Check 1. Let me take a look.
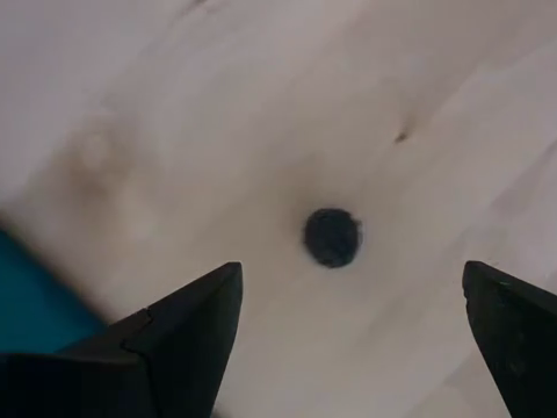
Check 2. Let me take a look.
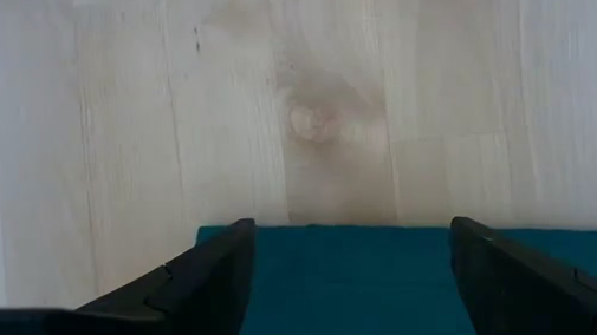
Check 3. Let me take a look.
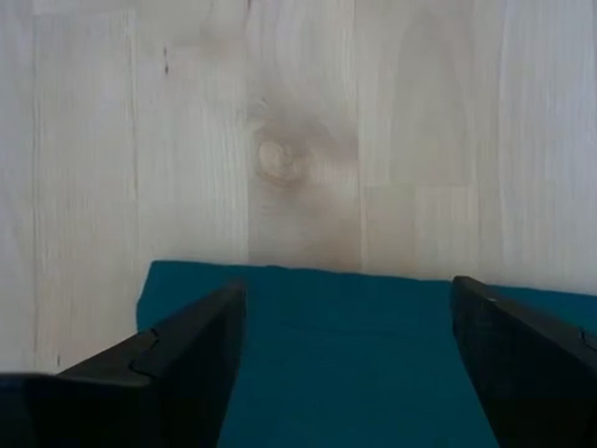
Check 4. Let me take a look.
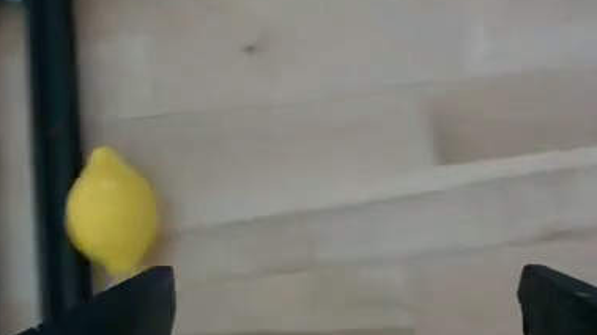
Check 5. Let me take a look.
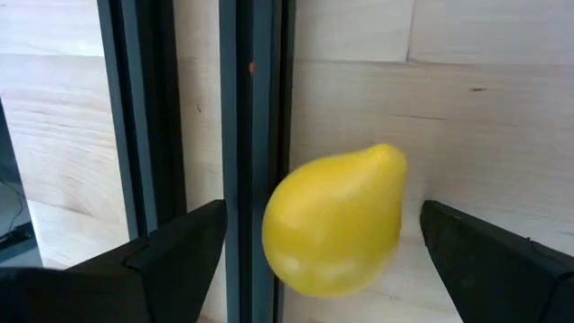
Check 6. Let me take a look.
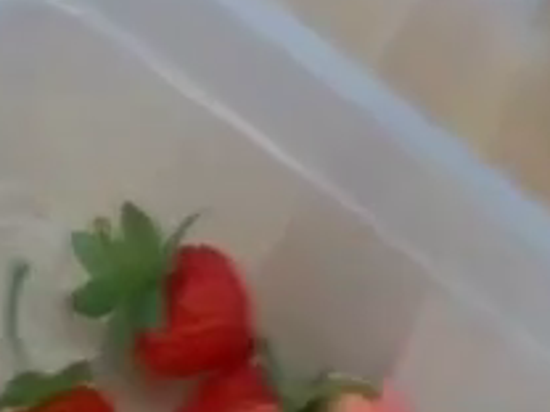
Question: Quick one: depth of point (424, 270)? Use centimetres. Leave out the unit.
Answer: 26.1

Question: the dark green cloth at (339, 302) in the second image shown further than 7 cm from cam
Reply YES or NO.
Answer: YES.

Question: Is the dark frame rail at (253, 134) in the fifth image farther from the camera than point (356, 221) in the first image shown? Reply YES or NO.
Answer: NO.

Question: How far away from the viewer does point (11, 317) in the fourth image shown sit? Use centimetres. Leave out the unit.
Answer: 24.7

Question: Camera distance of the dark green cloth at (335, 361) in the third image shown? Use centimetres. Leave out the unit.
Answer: 14.9

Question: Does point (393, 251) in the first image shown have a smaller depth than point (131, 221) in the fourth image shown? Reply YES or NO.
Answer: YES.

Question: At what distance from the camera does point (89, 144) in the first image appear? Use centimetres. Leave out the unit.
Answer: 14.2

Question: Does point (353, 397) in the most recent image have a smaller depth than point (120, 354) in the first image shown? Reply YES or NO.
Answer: NO.

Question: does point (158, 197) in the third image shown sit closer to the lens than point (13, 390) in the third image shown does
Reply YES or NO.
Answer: NO.

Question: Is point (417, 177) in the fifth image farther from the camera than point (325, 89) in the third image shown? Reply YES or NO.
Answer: NO.

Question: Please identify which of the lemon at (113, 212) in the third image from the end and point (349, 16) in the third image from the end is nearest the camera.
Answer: lemon at (113, 212) in the third image from the end

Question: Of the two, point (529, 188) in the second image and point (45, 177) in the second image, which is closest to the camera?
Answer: point (529, 188) in the second image

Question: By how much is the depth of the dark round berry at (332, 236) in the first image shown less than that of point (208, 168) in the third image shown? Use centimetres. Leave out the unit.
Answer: 2.4

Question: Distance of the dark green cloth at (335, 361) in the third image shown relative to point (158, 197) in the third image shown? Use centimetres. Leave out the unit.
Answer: 9.6

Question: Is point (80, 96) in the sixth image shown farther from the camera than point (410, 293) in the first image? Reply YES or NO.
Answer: YES.

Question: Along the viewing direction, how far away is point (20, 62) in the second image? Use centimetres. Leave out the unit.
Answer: 18.3

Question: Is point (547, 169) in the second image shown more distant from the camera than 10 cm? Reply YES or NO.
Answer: YES.

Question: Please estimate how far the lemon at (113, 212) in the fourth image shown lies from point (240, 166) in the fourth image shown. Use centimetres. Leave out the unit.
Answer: 7.0

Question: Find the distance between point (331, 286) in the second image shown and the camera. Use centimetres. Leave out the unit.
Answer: 14.9

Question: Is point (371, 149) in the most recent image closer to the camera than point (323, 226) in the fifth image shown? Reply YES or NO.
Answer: NO.

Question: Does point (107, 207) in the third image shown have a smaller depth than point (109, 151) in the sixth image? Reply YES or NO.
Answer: YES.

